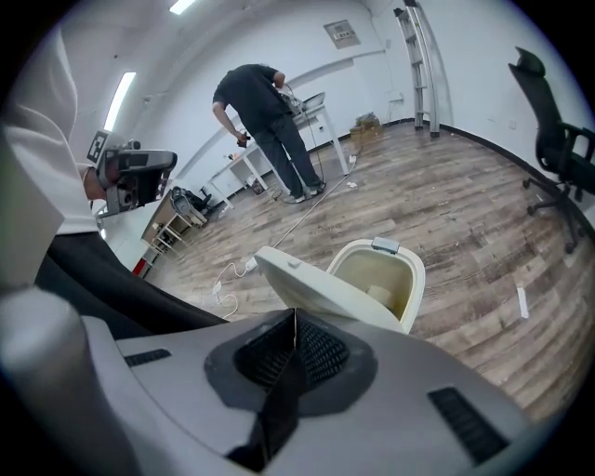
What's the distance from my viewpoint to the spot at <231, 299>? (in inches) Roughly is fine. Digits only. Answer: 41
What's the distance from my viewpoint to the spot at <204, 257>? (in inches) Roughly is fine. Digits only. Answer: 74
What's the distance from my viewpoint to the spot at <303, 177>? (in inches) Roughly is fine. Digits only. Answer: 52
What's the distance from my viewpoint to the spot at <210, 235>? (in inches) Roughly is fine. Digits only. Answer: 94
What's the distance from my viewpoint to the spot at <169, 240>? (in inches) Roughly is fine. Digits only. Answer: 175
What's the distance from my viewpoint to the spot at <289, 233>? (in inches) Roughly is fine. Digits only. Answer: 48
